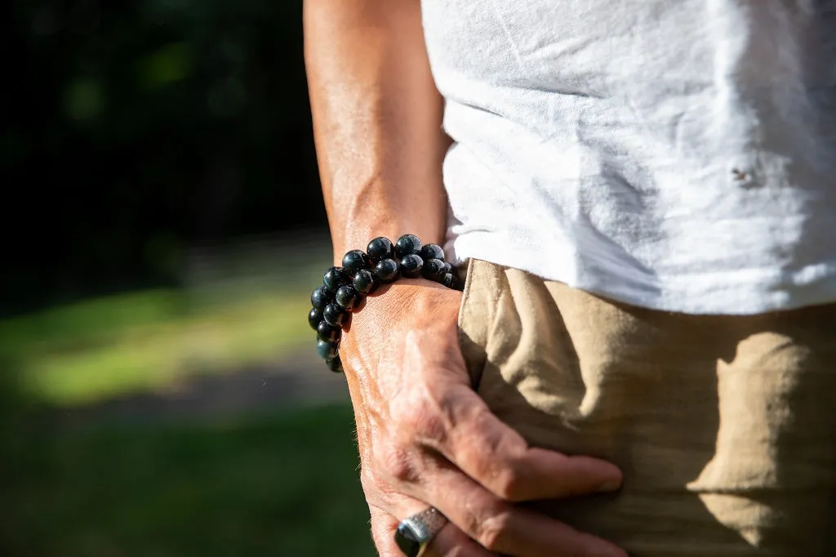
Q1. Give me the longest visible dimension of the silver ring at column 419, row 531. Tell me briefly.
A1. Approximately 2.3 cm.

